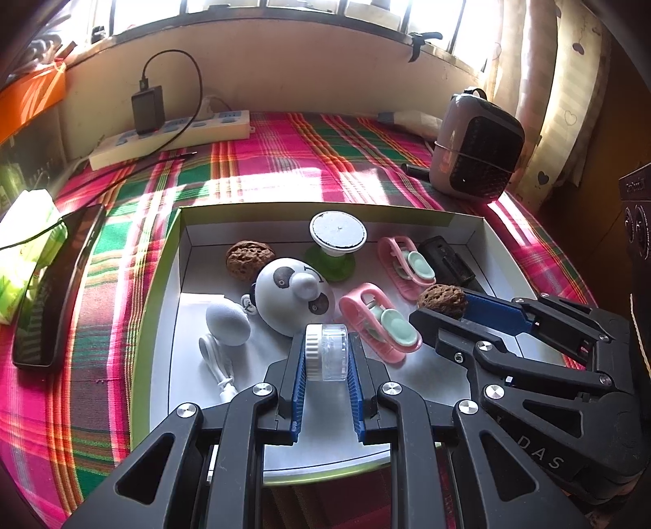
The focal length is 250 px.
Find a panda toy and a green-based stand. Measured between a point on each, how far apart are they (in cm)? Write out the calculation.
Panda toy: at (294, 295), depth ≈ 12.6 cm
Green-based stand: at (338, 244), depth ≈ 13.7 cm
Gap in the image plane ≈ 3.5 cm
Depth gap = 13.7 − 12.6 = 1.1 cm
Straight-line distance = √(gap in the image plane² + depth gap²) = √(3.5² + 1.1²) = 3.7 cm
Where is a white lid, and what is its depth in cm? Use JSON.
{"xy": [314, 353], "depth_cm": 10.1}
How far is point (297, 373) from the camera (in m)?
0.09
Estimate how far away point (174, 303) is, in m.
0.12
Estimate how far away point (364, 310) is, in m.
0.13
